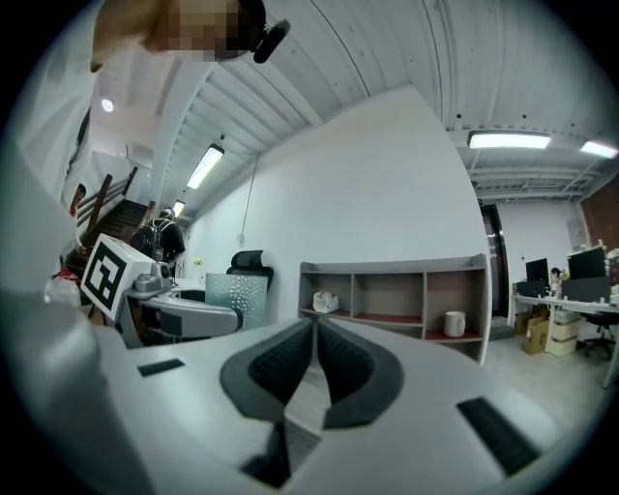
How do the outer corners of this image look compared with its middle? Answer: The corners are black, because the round fisheye view doesn't fill the frame.
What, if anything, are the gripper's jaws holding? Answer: Nothing
Report the depth value at the spot at pixel <302, 232>. Measure in m. Roughly is fine. Return JSON. Answer: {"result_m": 1.06}
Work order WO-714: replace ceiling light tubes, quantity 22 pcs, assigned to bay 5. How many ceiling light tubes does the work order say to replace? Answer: The work order says to replace 22 pcs.
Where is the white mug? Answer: It is in the right-hand compartment of the grey shelf unit.
Between the spot at pixel <440, 266> and the shelf near <393, 300>, what's closest to the camera? Return JSON. Answer: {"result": "spot at pixel <440, 266>"}
